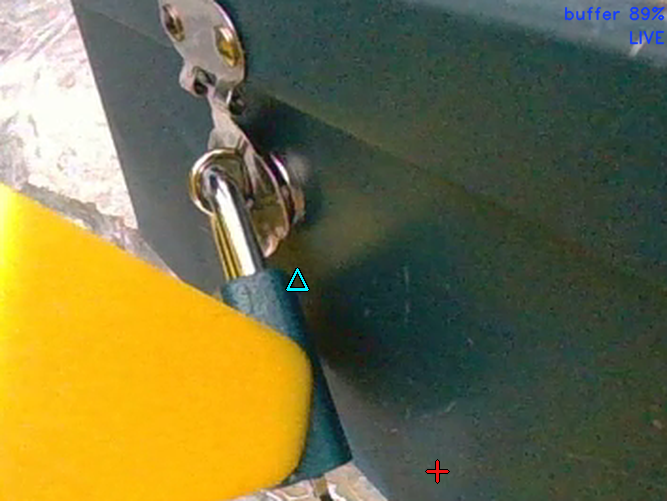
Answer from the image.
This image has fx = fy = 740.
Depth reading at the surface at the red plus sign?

Relative to the camera, the surface at the red plus sign sits at a depth of 8.5 cm.

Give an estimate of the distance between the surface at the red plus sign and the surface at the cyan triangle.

Measured in 3D, the distance from the surface at the red plus sign to the surface at the cyan triangle is 3.2 cm.

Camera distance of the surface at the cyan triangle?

The estimated depth of the surface at the cyan triangle from the camera is 10.1 cm.

